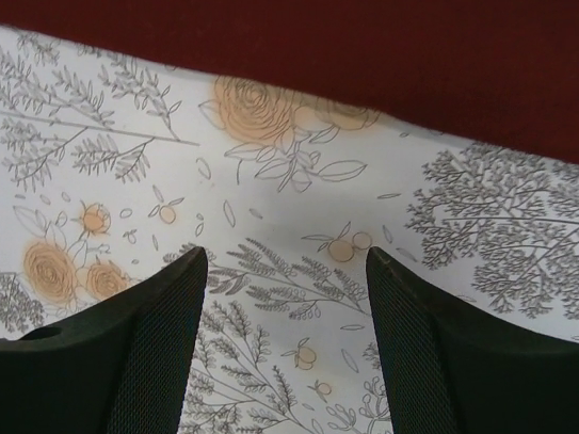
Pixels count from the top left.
Q: Looking down the gripper's axis, how far ahead of the tips is the maroon cloth @ 500,48? (Unit: millimetres) Just the number.
A: 53
Q: Is the maroon cloth @ 500,48 left or right of the robot hand?
A: right
